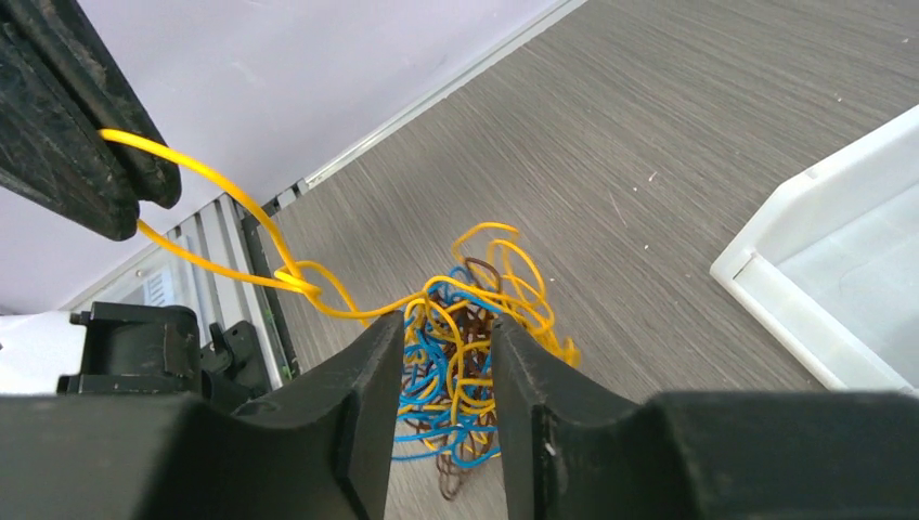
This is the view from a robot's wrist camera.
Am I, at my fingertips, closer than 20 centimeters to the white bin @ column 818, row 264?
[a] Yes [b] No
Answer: b
